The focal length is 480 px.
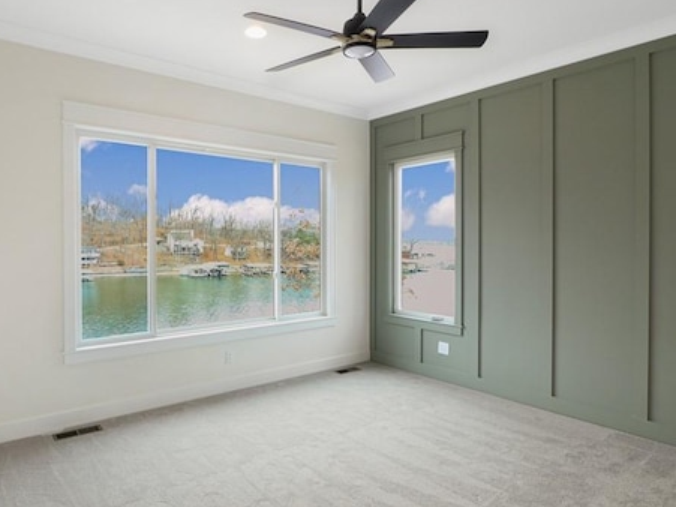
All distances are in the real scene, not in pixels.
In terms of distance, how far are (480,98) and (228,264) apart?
2.71 m

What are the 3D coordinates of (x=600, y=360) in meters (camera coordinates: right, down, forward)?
(1.92, 0.79, 3.73)

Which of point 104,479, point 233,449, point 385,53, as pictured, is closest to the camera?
point 104,479

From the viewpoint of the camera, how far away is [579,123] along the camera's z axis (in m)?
3.80

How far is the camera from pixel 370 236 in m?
5.38

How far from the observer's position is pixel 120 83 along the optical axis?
3.53 meters

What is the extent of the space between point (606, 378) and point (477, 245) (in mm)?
1419

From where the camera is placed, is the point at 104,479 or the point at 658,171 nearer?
the point at 104,479

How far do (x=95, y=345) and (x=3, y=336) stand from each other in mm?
622

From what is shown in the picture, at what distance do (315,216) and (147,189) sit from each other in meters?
1.83

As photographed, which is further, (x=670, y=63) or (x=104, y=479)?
(x=670, y=63)

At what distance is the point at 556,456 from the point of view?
10.3 feet

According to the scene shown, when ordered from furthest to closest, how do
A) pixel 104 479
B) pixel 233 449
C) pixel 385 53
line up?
pixel 385 53
pixel 233 449
pixel 104 479

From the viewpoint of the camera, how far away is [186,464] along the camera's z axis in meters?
2.81

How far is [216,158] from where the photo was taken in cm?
426

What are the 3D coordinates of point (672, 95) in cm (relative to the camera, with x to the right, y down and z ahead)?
(218, -104, 338)

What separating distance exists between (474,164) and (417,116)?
0.84 m

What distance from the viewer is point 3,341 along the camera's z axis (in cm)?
299

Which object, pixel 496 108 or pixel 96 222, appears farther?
pixel 496 108

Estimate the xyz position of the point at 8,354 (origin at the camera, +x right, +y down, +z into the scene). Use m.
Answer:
(-2.22, 0.68, 3.01)

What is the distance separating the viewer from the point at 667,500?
8.78ft

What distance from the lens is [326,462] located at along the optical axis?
2923 millimetres

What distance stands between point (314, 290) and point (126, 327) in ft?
6.51
